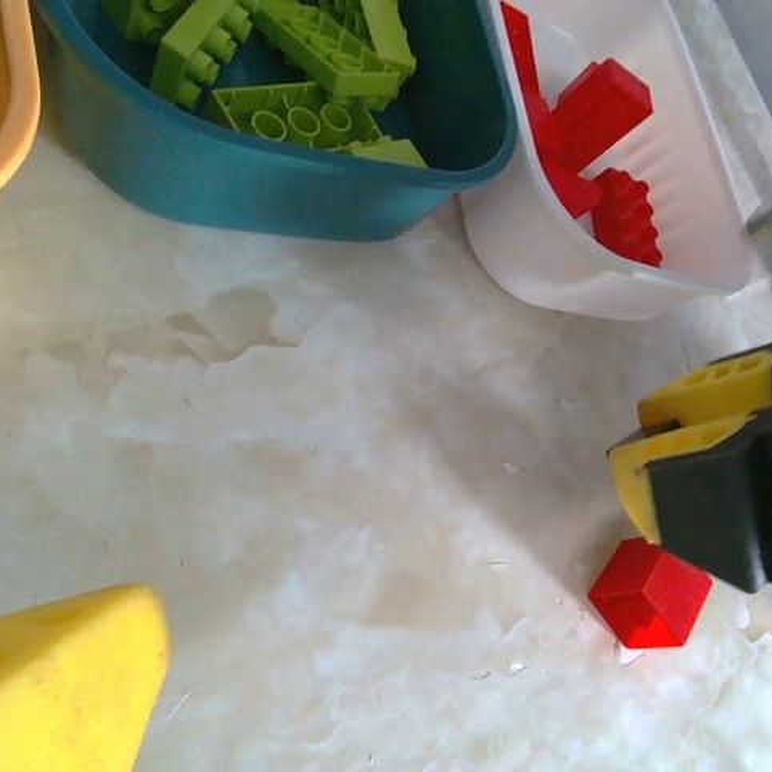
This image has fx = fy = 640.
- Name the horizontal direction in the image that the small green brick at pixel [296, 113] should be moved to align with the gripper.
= right
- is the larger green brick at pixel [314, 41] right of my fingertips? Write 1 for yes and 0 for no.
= 0
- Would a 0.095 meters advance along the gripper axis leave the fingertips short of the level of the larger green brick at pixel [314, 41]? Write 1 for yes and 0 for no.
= 1
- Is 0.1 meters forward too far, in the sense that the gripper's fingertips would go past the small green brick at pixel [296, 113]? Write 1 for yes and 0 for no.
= 0
